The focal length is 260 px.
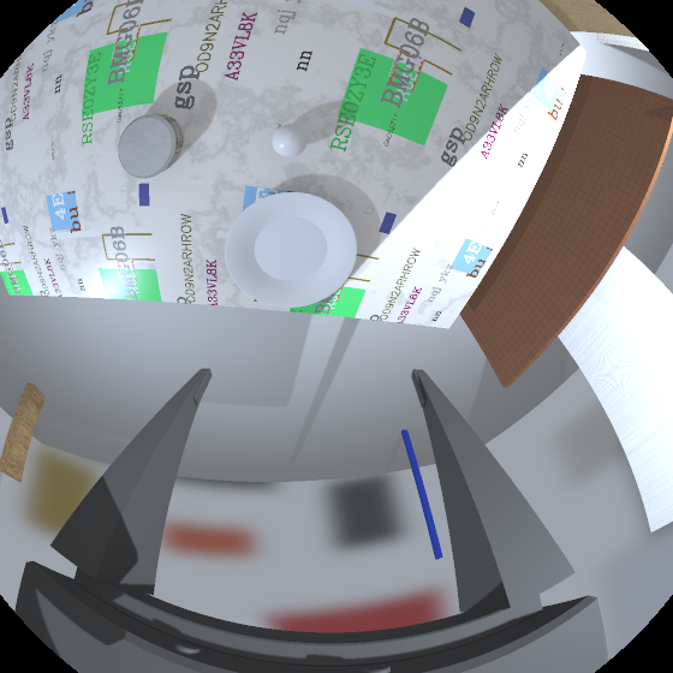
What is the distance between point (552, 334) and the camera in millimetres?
392

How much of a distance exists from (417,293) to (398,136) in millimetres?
291

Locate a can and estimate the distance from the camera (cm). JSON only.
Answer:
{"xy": [150, 144], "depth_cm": 19.6}

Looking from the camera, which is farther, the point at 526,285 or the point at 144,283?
the point at 526,285

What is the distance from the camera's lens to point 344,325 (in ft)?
4.71

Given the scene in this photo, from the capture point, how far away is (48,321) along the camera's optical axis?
3.174ft

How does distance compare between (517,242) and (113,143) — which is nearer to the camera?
(113,143)

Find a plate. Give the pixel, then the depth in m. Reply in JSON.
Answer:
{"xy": [291, 250], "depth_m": 0.379}

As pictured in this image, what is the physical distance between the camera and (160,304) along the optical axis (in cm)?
111.9

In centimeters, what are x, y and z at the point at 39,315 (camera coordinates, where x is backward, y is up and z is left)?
(-91.1, 13.6, 192.8)

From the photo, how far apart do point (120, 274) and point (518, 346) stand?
30.96 inches

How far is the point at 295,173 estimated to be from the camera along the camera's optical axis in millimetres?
298

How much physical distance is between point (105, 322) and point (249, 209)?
4.792 ft

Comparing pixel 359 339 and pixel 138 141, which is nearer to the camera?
pixel 138 141

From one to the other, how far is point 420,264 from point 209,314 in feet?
3.66

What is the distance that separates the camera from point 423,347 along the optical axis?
170.5 centimetres

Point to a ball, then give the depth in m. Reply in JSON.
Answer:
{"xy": [290, 140], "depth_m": 0.232}

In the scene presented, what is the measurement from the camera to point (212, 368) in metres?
1.53

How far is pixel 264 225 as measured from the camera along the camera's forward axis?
0.34 meters

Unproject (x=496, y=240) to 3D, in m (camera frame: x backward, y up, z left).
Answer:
(-0.413, 0.181, -0.304)
